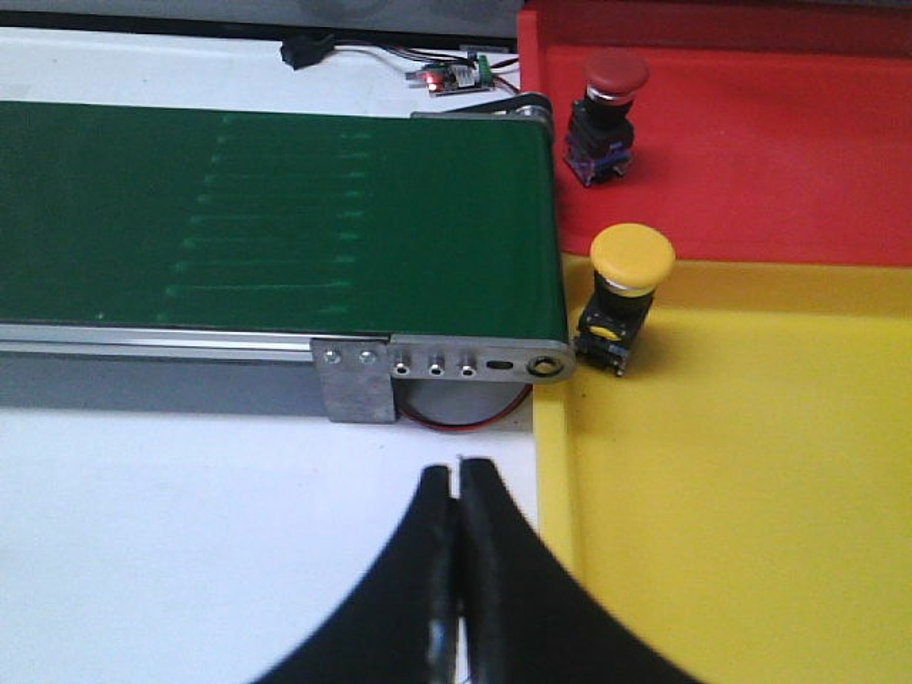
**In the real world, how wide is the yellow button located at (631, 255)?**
36 millimetres

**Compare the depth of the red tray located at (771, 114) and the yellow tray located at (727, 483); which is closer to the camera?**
The yellow tray

